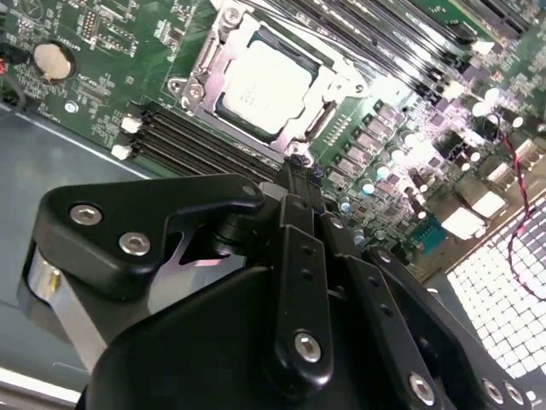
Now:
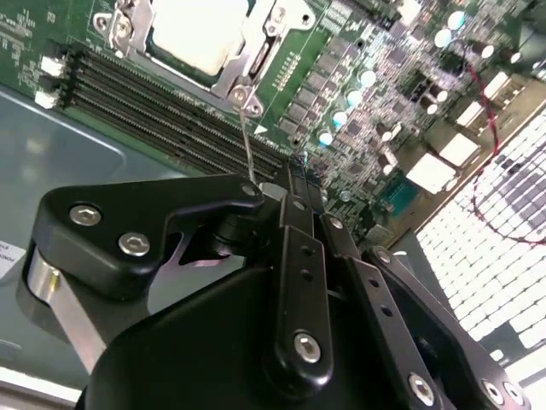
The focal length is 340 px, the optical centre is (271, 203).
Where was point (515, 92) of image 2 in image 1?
[540, 156]
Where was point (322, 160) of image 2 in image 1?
[362, 204]
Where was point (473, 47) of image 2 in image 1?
[503, 115]
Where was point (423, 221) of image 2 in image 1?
[453, 263]
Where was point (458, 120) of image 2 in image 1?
[487, 176]
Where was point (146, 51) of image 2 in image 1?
[214, 112]
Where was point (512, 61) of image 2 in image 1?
[538, 130]
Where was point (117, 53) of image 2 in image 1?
[187, 112]
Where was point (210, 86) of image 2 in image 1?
[269, 142]
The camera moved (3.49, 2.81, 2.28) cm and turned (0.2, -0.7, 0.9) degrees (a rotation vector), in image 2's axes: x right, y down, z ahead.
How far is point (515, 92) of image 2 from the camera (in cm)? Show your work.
In image 1: (540, 156)
Lens distortion: small
Without the rotation = (540, 156) rotated by (-0.2, 0.7, -0.9) degrees = (546, 152)
Disparity in y = 152 - 92 = 60 px
Pixels from centre = 152 - 203 = -51 px
Depth = (focal length · move down - pixels from centre · move ahead) / disparity = (340 · 2.81 - (-51) · 2.28) / 60 = (955.4 - (-116.28)) / 60 = 1071.68 / 60 = 17.9 cm
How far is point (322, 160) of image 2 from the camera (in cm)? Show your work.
In image 1: (362, 204)
Lens distortion: small
Without the rotation = (362, 204) rotated by (-0.2, 0.7, -0.9) degrees = (366, 204)
Disparity in x = 366 - 322 = 44 px
Pixels from centre = 366 - 271 = 95 px
Depth = (focal length · move right - pixels from centre · move ahead) / disparity = (340 · 3.49 - 95 · 2.28) / 44 = (1186.6 - 216.6) / 44 = 970 / 44 = 22.0 cm
